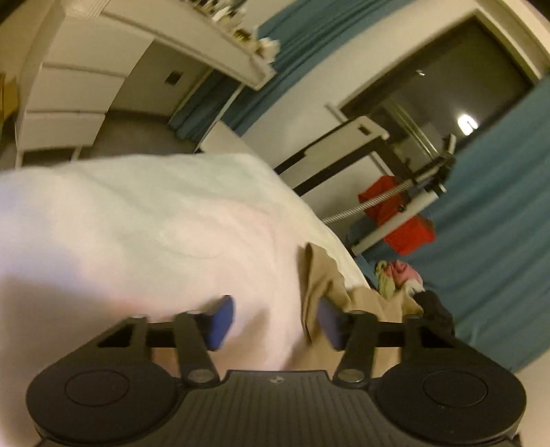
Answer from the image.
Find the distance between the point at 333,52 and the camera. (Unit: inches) 50 in
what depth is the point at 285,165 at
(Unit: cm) 130 cm
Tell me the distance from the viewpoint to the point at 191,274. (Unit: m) 0.17 m
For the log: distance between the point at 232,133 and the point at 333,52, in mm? 891 mm
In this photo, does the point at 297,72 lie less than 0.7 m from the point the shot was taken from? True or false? false
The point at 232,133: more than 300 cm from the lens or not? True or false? false
